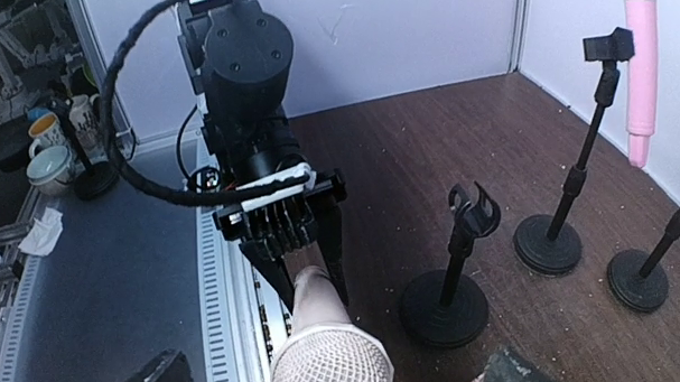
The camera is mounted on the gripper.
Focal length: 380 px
Query: Is the gripper lined up with the cream microphone located at (332,371) to within 0.05 metres? Reply YES or NO.
Result: YES
Query: Lateral offset direction of the pink microphone located at (643,10) relative to the TCP: left or right?
Result: right
Query: For the hand to aim right at the pink microphone located at (643,10), up or down according to its camera?
Result: up
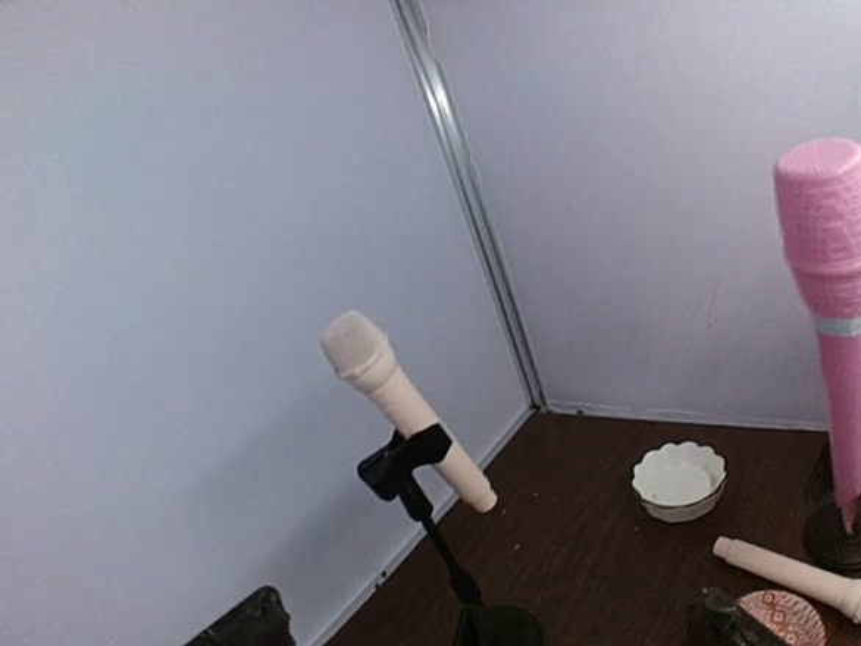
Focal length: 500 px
Query: Lateral offset direction of the pink microphone located at (830,201) relative to the TCP: left or right?
Result: right
Query: For the hand to aim right at the pink microphone located at (830,201), up or down according to its camera?
Result: up
